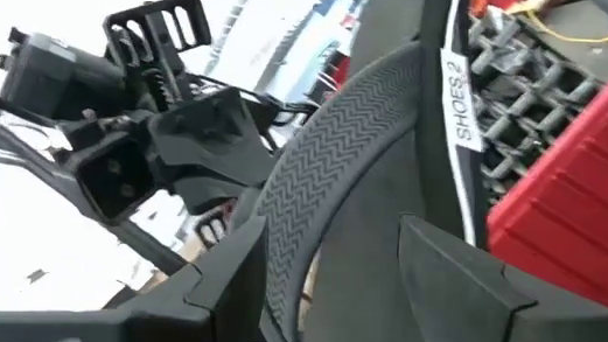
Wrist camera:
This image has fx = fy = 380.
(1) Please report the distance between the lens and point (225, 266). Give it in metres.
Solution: approximately 0.072 metres
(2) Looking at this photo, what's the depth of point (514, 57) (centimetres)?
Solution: approximately 189.5 centimetres
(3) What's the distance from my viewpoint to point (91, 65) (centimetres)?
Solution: approximately 26.6 centimetres
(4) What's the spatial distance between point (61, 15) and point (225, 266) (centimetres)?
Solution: approximately 317.0 centimetres
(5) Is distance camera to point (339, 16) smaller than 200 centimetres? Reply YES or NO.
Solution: NO
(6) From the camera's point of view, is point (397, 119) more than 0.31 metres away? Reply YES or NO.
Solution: NO
